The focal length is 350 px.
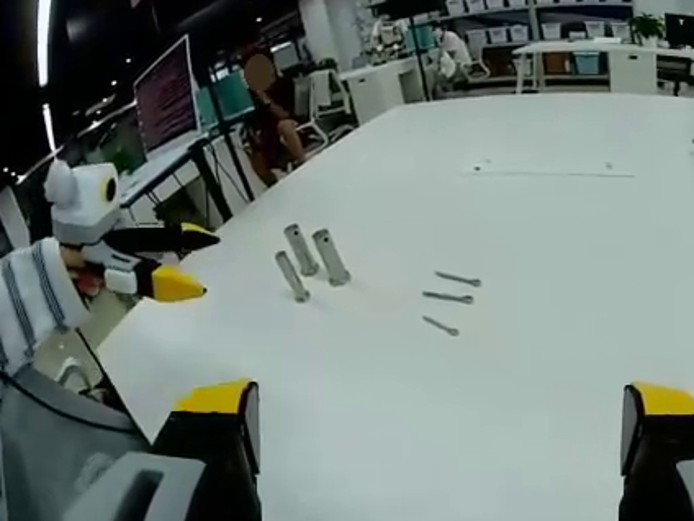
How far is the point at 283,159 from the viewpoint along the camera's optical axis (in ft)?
7.868

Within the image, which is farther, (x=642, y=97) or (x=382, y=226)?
(x=642, y=97)

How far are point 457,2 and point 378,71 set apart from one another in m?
2.502

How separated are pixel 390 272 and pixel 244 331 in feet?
0.608

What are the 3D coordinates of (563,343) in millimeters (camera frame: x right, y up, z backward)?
(168, -70, -230)

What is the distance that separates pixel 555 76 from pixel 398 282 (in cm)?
506.3

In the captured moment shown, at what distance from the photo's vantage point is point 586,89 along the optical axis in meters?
3.354

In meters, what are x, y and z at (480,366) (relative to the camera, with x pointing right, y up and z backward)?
(0.101, -0.085, -0.249)

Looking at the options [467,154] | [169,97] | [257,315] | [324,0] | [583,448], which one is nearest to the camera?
[583,448]

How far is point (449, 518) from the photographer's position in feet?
0.542

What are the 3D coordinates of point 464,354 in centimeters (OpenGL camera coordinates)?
(9.3, -7.9, -26.5)

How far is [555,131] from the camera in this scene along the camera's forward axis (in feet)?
1.879

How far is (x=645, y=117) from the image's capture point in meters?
0.510

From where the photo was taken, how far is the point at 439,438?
215 millimetres

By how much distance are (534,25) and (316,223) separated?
5.075 meters

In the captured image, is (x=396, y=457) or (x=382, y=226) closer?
(x=396, y=457)

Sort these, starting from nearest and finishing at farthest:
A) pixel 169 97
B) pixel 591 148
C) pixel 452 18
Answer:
1. pixel 591 148
2. pixel 169 97
3. pixel 452 18

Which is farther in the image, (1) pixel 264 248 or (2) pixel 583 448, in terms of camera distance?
(1) pixel 264 248

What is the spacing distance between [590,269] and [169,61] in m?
0.923

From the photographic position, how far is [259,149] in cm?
236.1

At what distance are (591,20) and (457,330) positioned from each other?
5261 mm

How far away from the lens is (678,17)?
142.9 cm

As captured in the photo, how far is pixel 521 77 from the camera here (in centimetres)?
250.5
